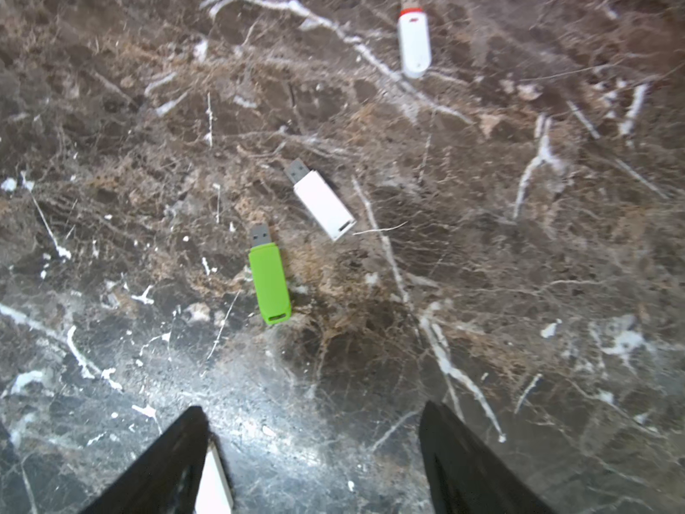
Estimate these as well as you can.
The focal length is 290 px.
From the camera's viewpoint, is the spot at pixel (486, 55) closer in than the spot at pixel (197, 382)?
(1) No
(2) Yes
1

So how far away from us is the spot at pixel (212, 389) in this picture?
(1) 14 inches
(2) 7 inches
(3) 3 inches
2

Along the viewing direction, how far away is the spot at pixel (153, 47)?
(1) 17 inches
(2) 7 inches
(3) 11 inches
2

